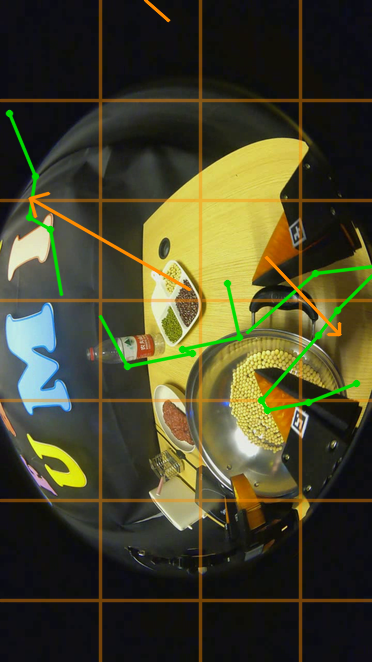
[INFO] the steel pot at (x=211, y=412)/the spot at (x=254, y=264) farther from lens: the steel pot at (x=211, y=412)
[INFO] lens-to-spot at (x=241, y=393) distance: 9.0 in
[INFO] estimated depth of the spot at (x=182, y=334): 12.9 in
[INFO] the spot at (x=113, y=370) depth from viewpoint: 18.0 in
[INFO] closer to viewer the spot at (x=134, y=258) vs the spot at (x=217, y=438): the spot at (x=217, y=438)
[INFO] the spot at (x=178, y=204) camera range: 11.9 in
